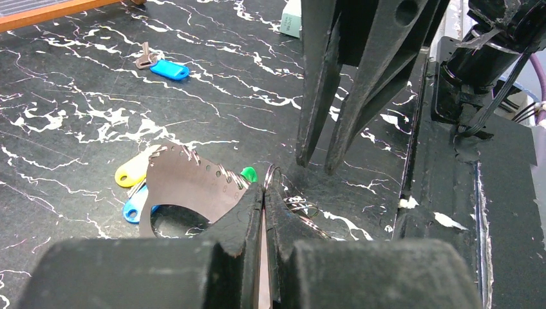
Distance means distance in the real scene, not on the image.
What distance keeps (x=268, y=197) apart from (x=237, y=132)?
16.0 centimetres

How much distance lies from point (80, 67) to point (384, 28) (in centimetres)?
31.8

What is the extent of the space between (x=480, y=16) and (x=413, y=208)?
0.237m

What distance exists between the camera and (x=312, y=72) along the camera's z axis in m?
0.135

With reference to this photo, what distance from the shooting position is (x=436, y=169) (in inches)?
11.05

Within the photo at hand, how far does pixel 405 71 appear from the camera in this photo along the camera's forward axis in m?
0.163

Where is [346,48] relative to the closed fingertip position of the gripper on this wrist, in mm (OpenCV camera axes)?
(49, -83, 16)

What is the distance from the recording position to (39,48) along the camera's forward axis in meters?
0.313

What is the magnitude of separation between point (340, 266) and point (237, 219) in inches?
2.59

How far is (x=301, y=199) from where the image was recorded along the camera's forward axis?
238mm

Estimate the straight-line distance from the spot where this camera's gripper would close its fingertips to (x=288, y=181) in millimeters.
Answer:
100

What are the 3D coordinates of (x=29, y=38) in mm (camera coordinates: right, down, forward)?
(-278, -139, 321)

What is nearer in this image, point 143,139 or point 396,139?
point 143,139

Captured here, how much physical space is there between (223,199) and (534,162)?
1.119 feet

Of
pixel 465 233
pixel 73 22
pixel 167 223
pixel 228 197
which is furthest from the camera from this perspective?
pixel 73 22

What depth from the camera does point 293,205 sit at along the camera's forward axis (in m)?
0.234

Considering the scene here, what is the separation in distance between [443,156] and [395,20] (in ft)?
0.753

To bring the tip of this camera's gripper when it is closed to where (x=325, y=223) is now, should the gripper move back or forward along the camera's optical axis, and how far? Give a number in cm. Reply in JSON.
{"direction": "forward", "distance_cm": 7.9}

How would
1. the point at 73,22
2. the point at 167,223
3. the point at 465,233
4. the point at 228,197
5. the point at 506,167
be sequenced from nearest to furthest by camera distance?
1. the point at 228,197
2. the point at 167,223
3. the point at 465,233
4. the point at 506,167
5. the point at 73,22

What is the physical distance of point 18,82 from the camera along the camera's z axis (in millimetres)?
279

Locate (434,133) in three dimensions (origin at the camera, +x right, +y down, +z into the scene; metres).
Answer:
(0.188, -0.027, 0.312)

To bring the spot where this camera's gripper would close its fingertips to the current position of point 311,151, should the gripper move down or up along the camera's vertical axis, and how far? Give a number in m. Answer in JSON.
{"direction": "up", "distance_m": 0.021}

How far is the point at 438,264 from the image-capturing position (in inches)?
1.24

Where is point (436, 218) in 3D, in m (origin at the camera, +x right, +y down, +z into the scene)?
(0.151, 0.055, 0.246)

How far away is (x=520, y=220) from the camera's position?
251mm

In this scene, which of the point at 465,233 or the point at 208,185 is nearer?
the point at 208,185
